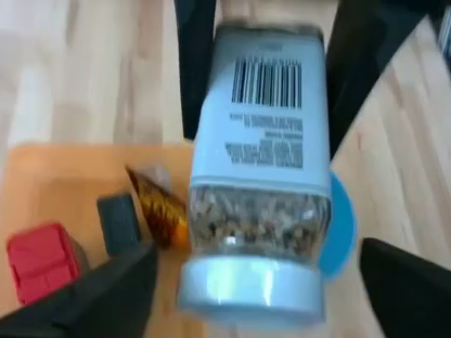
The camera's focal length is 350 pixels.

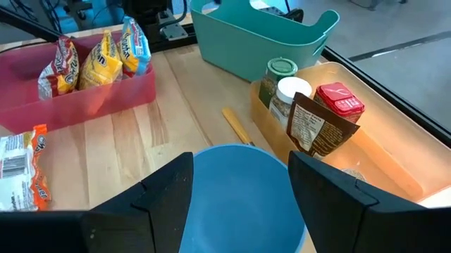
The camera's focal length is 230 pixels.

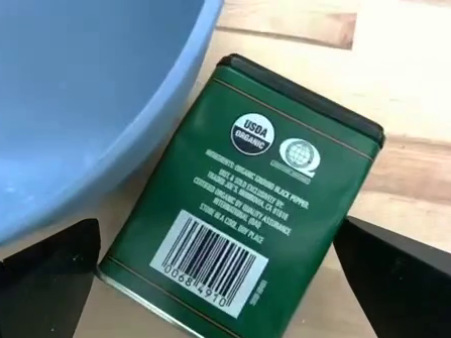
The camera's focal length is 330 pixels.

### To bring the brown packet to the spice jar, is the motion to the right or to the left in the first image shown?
right

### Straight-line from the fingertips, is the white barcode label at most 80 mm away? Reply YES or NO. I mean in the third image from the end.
YES

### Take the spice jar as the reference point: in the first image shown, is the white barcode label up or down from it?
up

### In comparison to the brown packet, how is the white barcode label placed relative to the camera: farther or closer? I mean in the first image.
closer

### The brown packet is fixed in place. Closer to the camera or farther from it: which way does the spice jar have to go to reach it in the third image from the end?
farther

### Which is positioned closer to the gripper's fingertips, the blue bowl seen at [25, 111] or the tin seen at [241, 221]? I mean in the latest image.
the tin

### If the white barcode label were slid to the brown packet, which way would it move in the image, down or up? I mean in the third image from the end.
down

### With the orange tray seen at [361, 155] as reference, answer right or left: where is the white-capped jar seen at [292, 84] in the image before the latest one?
left

